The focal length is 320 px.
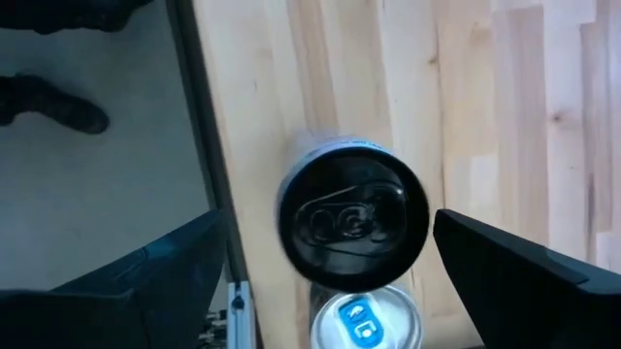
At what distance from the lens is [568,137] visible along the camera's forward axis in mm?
270

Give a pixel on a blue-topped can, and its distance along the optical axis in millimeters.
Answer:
[364, 325], 142 millimeters

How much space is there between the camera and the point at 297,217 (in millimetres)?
113

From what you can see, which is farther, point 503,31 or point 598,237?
point 598,237

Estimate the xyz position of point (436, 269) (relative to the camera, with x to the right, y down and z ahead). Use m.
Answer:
(0.115, 0.087, 0.286)

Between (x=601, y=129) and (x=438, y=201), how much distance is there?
152 mm

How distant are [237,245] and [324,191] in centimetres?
18.5

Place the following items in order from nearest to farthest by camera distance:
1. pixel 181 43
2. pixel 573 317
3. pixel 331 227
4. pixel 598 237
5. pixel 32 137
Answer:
1. pixel 573 317
2. pixel 331 227
3. pixel 181 43
4. pixel 598 237
5. pixel 32 137

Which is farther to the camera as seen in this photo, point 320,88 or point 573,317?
point 320,88

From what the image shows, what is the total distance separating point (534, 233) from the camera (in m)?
0.28

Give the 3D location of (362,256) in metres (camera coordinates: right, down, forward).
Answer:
(0.020, 0.030, 0.117)

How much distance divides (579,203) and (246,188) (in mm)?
295

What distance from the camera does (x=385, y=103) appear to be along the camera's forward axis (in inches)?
10.19

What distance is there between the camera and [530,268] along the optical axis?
2.70 inches

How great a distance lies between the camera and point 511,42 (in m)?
0.25

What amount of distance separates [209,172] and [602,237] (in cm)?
35.7

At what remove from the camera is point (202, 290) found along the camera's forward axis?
3.37 inches

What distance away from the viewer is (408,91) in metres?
0.26

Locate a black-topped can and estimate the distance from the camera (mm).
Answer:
(354, 218), 114 mm
